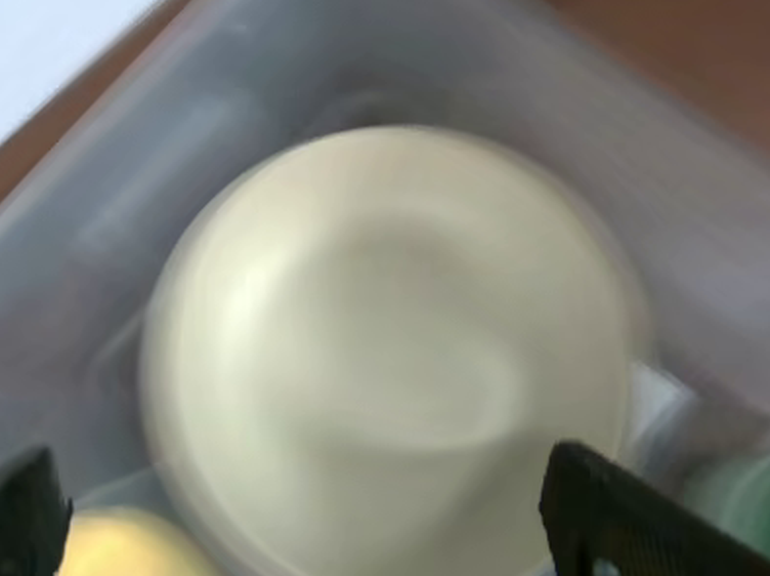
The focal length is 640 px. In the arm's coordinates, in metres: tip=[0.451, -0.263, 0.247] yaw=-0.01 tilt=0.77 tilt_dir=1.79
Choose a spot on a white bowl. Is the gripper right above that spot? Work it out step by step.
White bowl: pixel (393, 330)
Spot straight below the gripper: (410, 451)
Gap right in the picture: about -0.006 m
Gap up in the picture: about 0.058 m
Picture right, in the arm's axes = (cos(yaw), sin(yaw)) = (cos(-0.01), sin(-0.01)) = (1.000, -0.010)
Picture up, in the arm's axes = (-sin(yaw), cos(yaw)) = (0.010, 1.000)
Move = gap right * picture right + gap up * picture up = -0.006 * (1.000, -0.010) + 0.058 * (0.010, 1.000) = (-0.005, 0.058) m
New position = tip + move = (0.451, -0.263) + (-0.005, 0.058) = (0.446, -0.205) m
Distance to move = sqrt((-0.005)^2 + 0.058^2) = 0.058 m
Lined up (within 0.02 m)? 0.058 >= 0.02, so no
